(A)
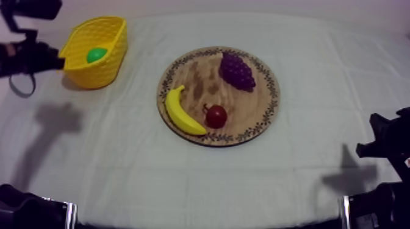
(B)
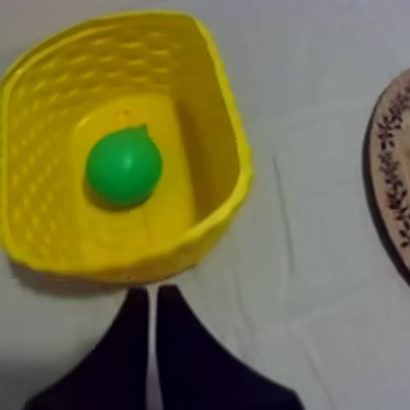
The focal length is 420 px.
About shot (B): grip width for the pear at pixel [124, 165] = 2.9 inches
